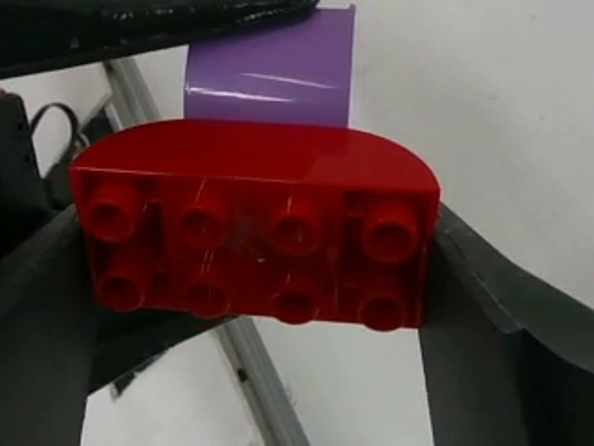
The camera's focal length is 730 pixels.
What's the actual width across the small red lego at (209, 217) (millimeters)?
34
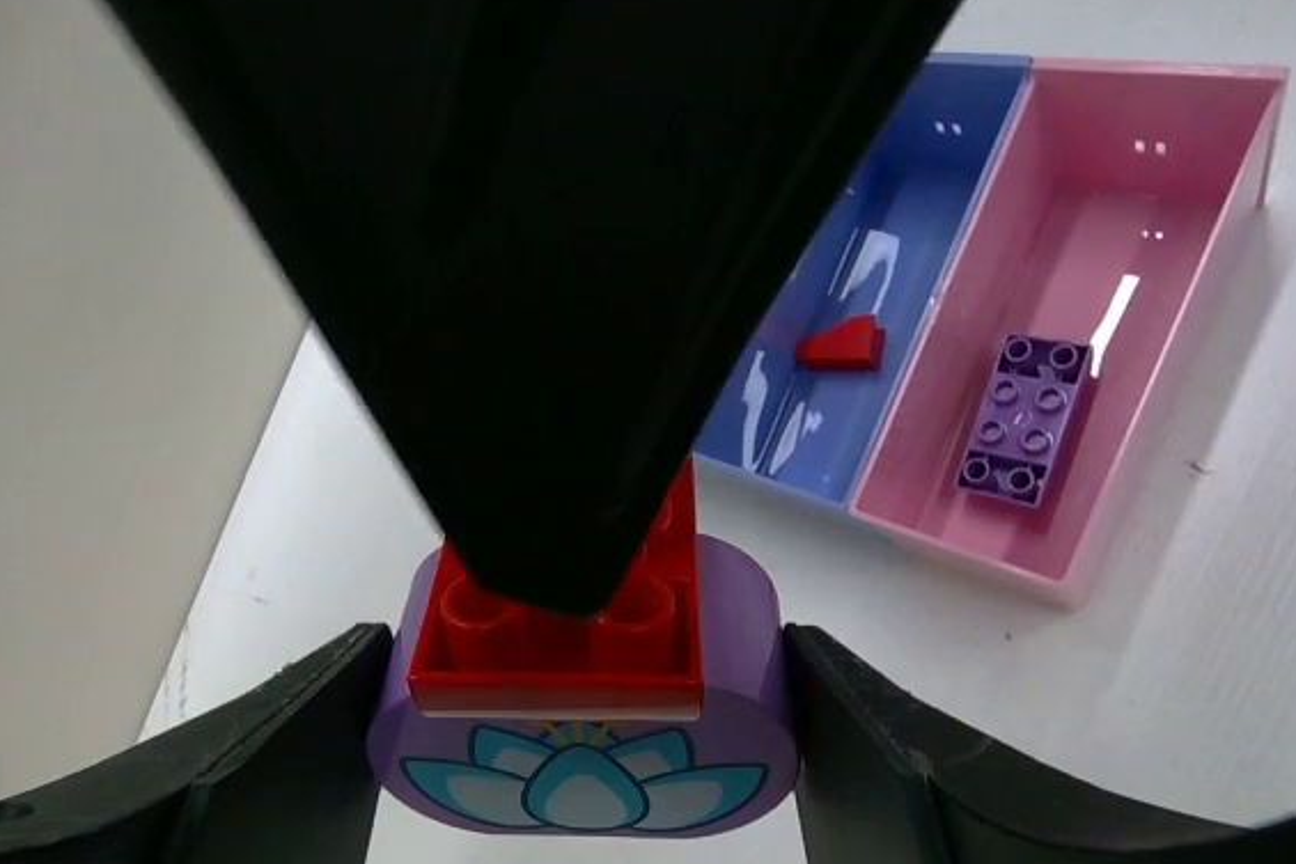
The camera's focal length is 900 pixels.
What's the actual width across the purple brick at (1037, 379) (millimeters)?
32
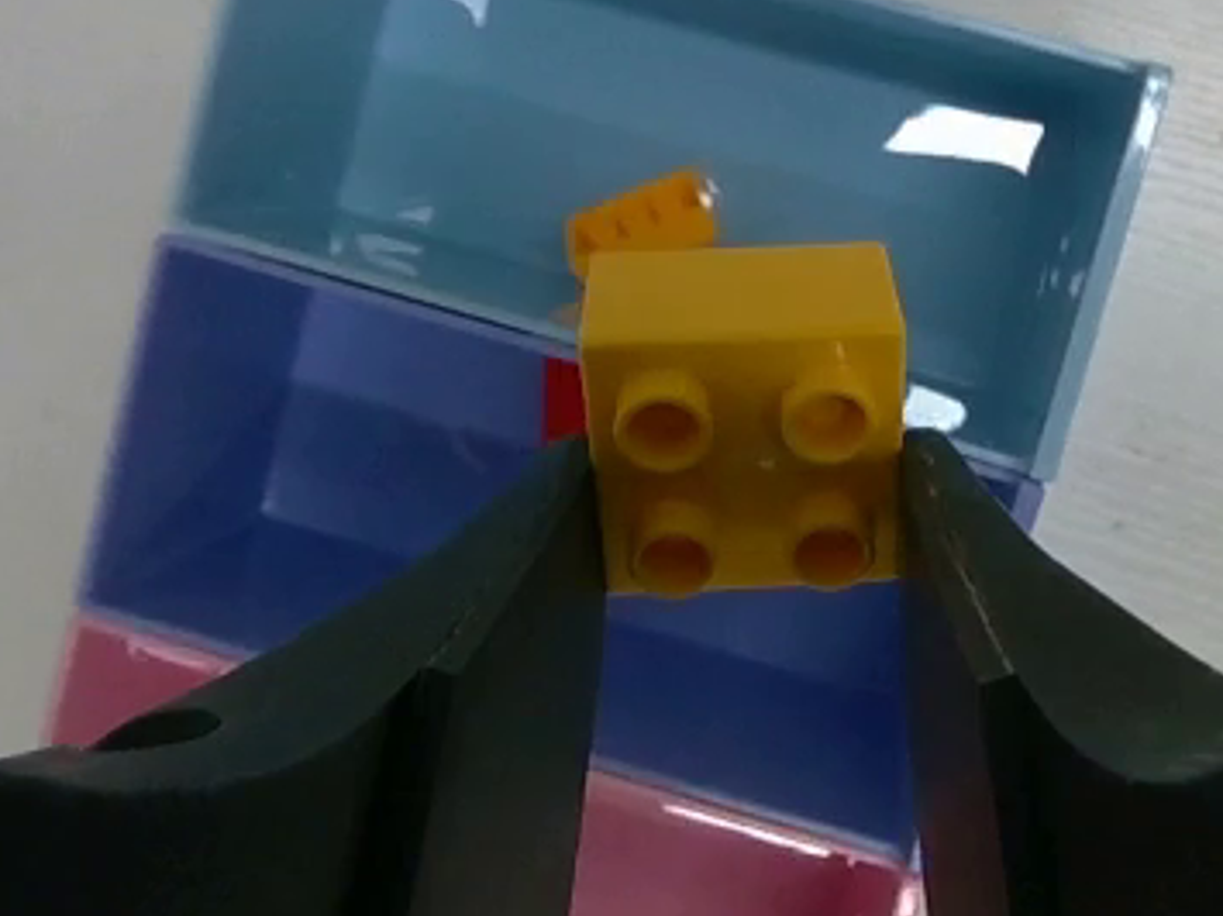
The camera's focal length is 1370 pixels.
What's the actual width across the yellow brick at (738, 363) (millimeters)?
31
